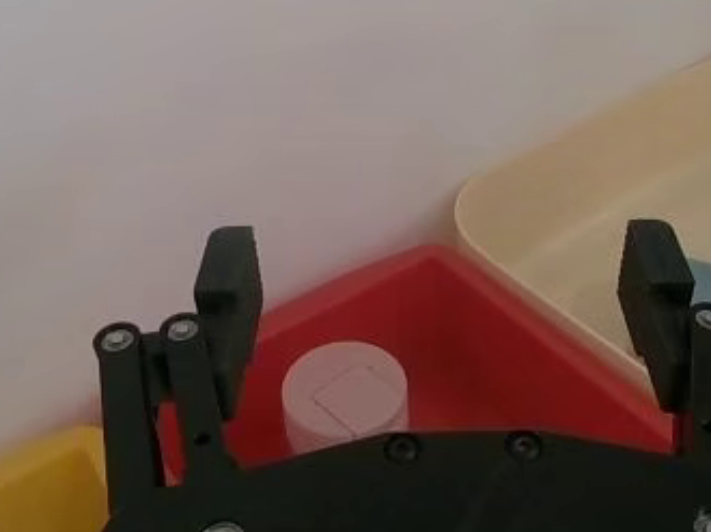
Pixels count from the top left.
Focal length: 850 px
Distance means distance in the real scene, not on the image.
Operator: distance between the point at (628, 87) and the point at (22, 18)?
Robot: Approximately 394 mm.
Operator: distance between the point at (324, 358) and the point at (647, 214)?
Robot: Approximately 314 mm.
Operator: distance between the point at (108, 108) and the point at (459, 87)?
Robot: Approximately 194 mm.
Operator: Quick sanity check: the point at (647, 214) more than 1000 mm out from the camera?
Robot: No.
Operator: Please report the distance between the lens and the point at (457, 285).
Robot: Approximately 420 mm.
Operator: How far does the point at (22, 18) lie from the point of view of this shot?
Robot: Approximately 277 mm.
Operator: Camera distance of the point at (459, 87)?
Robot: Approximately 436 mm.
